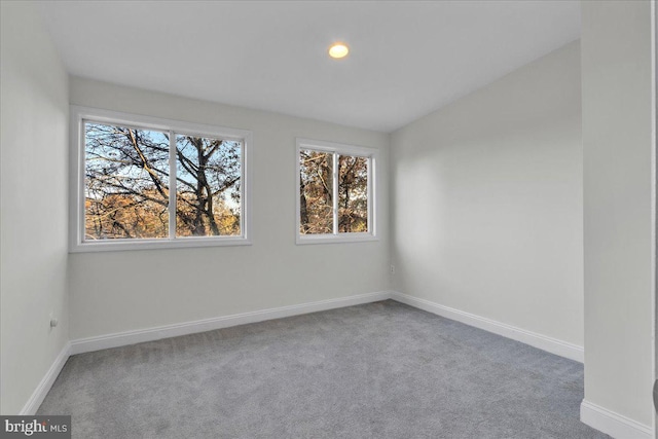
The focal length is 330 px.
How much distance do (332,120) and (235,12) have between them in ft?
6.74

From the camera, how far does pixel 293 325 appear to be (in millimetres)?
3598

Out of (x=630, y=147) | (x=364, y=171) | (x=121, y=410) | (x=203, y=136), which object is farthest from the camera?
(x=364, y=171)

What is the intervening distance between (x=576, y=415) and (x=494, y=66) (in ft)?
9.36

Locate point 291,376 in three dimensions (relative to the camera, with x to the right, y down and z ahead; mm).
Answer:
(-277, 1160, 2439)

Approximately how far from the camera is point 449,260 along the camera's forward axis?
3846 millimetres

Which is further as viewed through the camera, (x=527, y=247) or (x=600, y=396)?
(x=527, y=247)

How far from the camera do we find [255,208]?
12.2ft

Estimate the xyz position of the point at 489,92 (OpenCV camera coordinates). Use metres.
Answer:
(1.67, -1.32, 3.42)

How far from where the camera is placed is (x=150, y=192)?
326cm

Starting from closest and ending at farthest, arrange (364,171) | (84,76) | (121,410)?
(121,410), (84,76), (364,171)

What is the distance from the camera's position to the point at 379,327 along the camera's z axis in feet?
11.5

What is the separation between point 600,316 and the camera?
5.99 feet

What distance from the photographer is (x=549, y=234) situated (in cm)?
295

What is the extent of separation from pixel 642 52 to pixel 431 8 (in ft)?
4.17

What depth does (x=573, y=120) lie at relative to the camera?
2.77m

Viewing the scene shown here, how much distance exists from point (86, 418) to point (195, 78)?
2.68m

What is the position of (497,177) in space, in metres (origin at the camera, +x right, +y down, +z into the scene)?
(1.71, -0.43, 3.36)

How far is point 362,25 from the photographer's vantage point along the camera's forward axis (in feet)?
8.14

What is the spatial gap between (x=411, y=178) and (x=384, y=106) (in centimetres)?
104

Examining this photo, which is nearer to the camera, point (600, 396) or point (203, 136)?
point (600, 396)

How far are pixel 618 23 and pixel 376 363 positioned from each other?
265 centimetres

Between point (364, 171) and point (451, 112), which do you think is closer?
point (451, 112)
